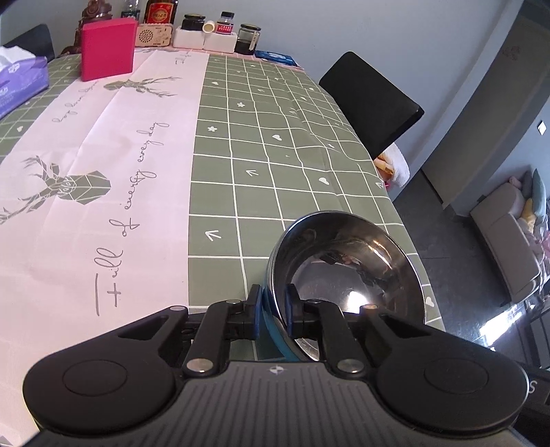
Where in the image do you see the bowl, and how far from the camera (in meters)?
(347, 272), 0.199 meters

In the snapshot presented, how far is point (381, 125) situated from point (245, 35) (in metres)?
0.515

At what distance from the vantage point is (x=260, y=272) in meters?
0.228

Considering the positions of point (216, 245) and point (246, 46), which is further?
point (246, 46)

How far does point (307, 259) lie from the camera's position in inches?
7.54

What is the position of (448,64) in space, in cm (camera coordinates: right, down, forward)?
(77.0, -74.0, 77.0)

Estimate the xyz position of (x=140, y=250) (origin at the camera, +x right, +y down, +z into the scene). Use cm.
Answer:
(-11.8, 1.8, 20.1)

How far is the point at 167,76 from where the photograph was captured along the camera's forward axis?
0.421 meters

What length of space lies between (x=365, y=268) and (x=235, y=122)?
0.296m

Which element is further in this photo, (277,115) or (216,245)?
(277,115)

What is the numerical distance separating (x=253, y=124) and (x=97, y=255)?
0.301m

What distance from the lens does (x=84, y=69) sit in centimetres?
32.4

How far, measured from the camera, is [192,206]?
0.248m

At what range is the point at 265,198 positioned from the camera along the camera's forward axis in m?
0.287

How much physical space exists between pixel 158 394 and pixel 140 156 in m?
0.288

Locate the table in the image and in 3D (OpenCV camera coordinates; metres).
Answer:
[261,144], at (-0.020, -0.121, 0.352)

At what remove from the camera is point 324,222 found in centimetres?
19.0

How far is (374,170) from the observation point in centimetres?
40.0

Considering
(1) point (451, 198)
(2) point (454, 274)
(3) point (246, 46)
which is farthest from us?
(1) point (451, 198)
